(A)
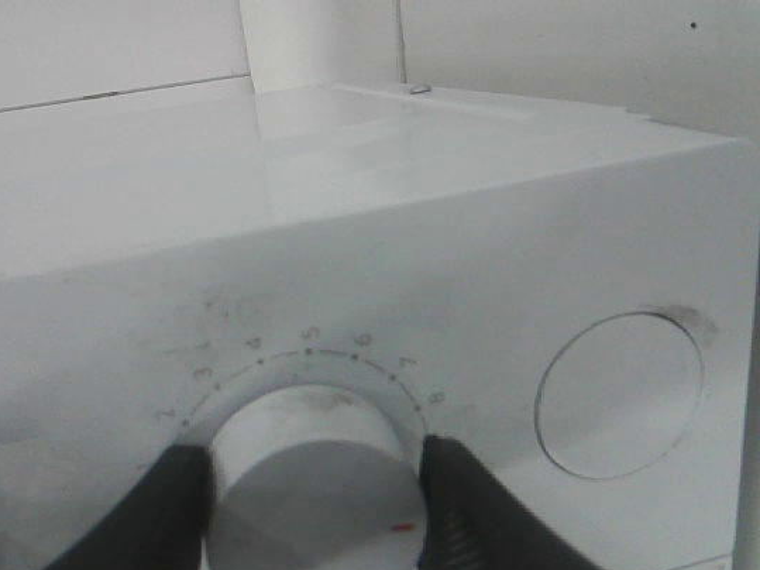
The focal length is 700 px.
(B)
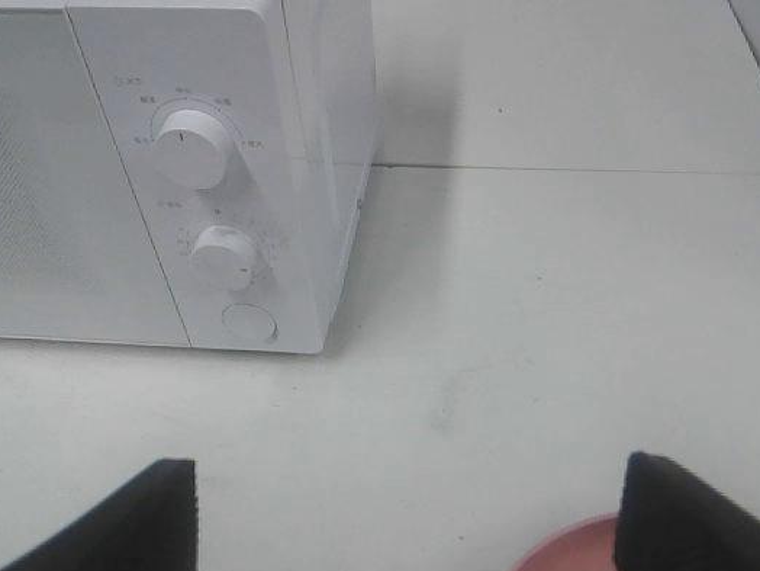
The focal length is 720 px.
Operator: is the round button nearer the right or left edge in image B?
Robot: Left
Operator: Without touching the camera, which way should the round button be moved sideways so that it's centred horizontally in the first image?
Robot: Left
